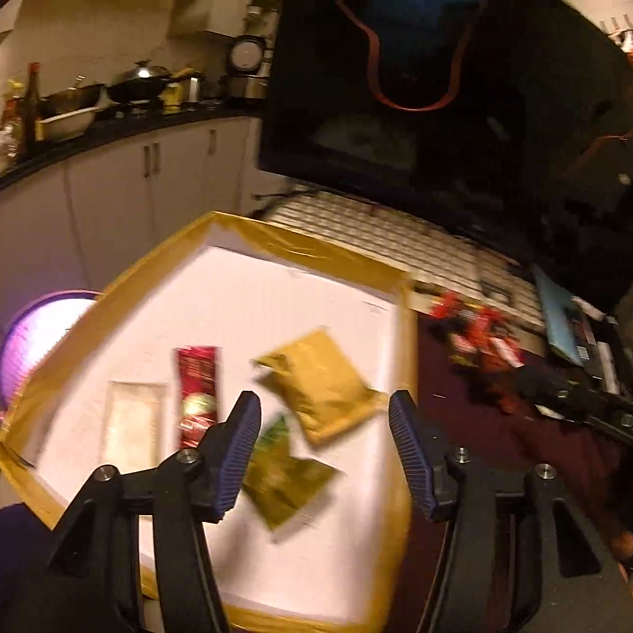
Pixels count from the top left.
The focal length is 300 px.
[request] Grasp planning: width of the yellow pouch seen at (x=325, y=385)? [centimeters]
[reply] 7.4
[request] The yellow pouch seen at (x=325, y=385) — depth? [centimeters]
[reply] 19.4
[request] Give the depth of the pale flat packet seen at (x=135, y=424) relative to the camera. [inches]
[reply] 6.0
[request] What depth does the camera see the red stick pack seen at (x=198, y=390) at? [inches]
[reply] 7.3
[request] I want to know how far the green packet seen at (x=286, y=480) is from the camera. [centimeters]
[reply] 13.8
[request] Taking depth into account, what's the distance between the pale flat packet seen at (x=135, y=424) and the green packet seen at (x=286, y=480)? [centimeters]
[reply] 10.0
